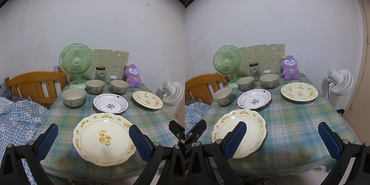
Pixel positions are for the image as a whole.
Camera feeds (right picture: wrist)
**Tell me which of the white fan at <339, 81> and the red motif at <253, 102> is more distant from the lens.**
the white fan

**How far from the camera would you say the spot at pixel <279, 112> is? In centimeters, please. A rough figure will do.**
37 cm

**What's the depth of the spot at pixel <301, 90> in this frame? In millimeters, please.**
515 mm

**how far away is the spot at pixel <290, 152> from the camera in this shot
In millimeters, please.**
219 mm

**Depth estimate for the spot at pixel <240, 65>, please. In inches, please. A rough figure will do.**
22 in

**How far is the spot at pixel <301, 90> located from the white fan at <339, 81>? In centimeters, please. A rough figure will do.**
46 cm

